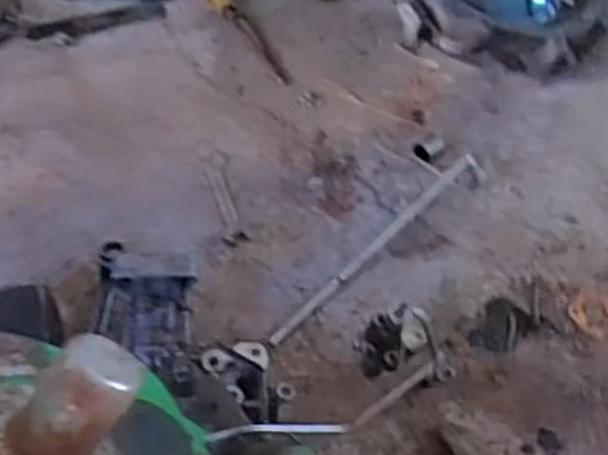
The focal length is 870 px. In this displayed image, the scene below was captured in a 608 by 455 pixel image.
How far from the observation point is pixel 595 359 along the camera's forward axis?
2.766 ft

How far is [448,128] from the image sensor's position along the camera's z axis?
1032mm

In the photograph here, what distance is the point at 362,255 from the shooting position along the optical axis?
0.901 m

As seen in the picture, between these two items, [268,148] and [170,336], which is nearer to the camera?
[170,336]

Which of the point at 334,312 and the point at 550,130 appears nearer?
the point at 334,312

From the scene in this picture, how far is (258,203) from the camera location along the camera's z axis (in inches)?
37.46

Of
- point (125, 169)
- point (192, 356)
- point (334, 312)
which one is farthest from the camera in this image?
point (125, 169)

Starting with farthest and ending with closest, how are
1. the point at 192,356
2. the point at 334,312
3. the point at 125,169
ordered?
1. the point at 125,169
2. the point at 334,312
3. the point at 192,356

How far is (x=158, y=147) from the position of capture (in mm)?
999

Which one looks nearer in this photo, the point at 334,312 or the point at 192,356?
the point at 192,356

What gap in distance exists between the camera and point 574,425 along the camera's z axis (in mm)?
800

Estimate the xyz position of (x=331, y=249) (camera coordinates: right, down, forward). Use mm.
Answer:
(29, 23, 908)

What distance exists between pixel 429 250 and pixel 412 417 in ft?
0.644

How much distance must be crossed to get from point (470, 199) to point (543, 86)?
0.221 meters

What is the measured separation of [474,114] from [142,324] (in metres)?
0.506

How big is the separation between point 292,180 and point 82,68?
1.054 ft

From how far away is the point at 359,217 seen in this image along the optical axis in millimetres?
937

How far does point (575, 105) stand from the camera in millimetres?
1065

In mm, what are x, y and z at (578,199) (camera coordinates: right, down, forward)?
(300, -31, 968)

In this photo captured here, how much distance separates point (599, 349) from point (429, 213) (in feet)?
0.709

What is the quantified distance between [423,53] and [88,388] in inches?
36.41

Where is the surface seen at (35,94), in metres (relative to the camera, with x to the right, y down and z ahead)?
(-0.329, -0.163, 1.050)

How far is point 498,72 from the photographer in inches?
40.41
